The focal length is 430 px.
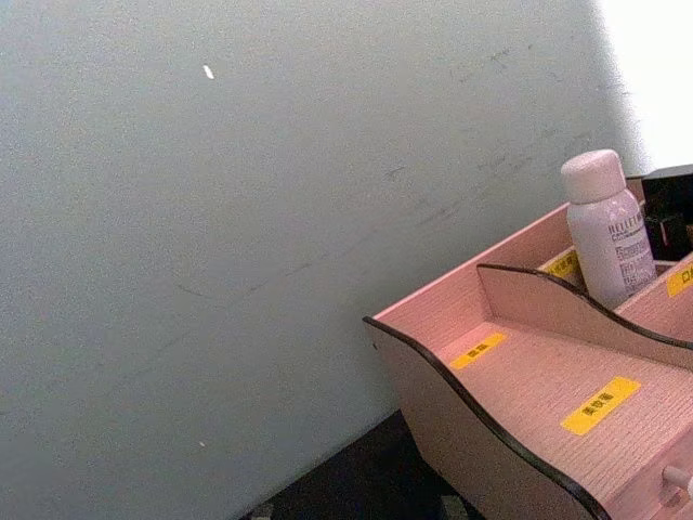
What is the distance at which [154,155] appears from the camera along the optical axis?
329 millimetres

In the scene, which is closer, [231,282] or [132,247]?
[132,247]

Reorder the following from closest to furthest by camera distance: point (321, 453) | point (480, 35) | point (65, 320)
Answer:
point (65, 320), point (480, 35), point (321, 453)

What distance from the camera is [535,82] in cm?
42.7

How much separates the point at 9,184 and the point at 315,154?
228 mm

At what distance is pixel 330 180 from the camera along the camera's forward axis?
0.380 m

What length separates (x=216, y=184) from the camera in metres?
0.349

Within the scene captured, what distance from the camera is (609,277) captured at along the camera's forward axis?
0.302m

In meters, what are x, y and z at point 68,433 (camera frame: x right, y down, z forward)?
(-0.233, 0.151, 0.353)

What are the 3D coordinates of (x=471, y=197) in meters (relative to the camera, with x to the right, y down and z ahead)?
(0.125, -0.056, 0.432)

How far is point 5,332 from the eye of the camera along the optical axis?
1.055 ft

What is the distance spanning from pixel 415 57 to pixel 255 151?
0.167 meters

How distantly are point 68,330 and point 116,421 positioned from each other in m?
0.091

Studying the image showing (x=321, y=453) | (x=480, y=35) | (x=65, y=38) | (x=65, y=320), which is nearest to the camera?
(x=65, y=38)

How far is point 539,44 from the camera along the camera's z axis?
0.420m

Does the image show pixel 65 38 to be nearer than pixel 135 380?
Yes

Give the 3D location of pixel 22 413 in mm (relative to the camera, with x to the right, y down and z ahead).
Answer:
(-260, 128, 337)

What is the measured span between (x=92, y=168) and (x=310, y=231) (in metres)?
0.177

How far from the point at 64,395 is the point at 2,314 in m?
0.080

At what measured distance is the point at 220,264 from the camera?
36.4 cm

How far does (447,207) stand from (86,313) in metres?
0.334

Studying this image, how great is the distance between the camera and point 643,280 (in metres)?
0.297
